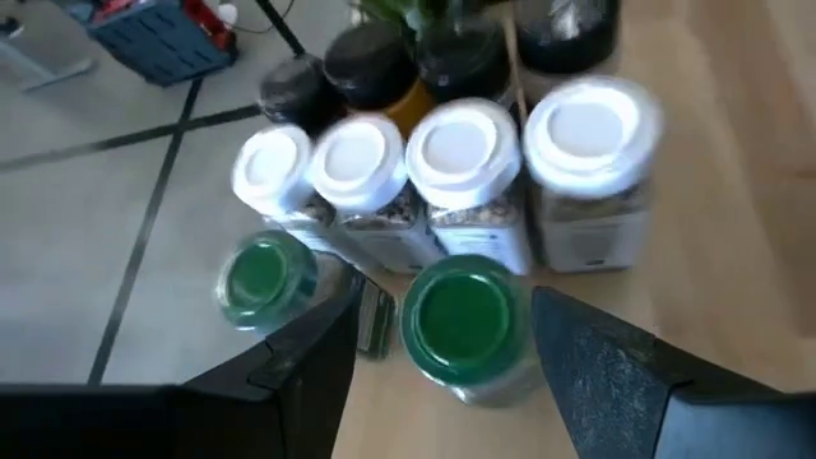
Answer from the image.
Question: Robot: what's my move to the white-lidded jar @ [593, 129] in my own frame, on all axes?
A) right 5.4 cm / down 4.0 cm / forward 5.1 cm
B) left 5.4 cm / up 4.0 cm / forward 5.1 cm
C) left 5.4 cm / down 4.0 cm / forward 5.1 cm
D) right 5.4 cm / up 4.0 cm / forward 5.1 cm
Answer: D)

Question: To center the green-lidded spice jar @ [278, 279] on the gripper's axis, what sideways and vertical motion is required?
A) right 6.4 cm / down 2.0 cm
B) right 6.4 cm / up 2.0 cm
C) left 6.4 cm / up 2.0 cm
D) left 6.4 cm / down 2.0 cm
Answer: D)

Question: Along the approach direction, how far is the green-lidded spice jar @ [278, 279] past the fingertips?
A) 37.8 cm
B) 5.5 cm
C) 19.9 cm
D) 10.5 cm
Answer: B)

